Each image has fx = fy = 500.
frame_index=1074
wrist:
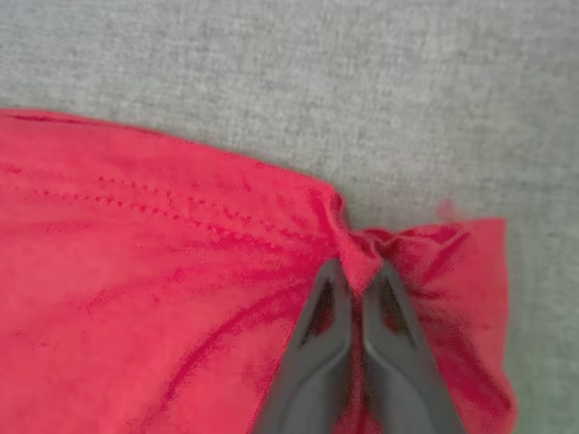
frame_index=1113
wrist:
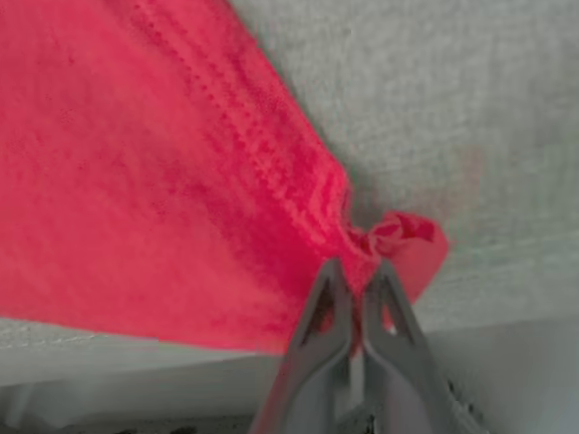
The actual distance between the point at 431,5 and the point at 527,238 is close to 57 mm.
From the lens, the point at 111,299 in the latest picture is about 136 mm away.
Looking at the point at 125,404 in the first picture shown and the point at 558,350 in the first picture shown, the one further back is the point at 125,404 in the first picture shown.
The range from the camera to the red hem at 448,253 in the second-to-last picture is 100 mm.
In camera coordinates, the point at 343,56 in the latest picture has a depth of 111 mm.
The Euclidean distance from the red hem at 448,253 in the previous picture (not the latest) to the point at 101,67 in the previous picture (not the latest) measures 96 mm.
